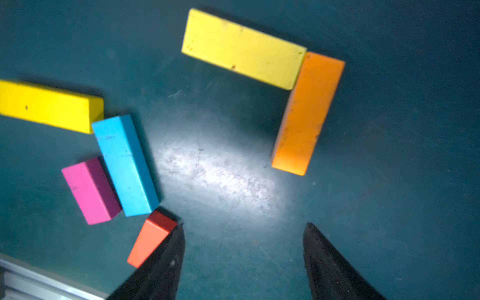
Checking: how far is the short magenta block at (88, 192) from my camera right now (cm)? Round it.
16 centimeters.
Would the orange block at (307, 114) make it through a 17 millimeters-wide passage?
No.
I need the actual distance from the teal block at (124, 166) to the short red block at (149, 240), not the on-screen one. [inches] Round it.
3 inches.
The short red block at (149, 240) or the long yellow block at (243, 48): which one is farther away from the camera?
The short red block.
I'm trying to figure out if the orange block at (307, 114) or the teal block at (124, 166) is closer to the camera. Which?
The orange block.
